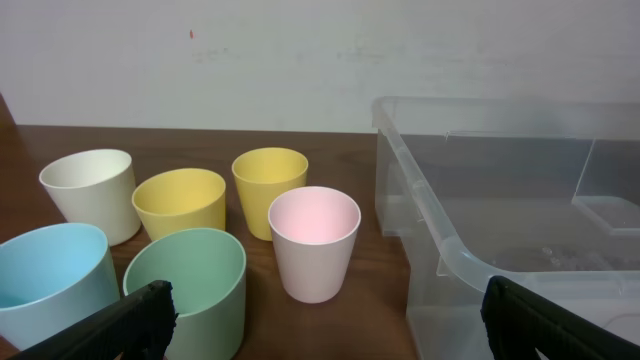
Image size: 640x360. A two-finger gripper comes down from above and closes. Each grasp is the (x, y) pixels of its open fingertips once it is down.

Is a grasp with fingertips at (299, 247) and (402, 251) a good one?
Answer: No

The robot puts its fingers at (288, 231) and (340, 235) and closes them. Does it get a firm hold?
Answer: No

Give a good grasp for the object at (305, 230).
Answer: [[261, 235], [367, 236]]

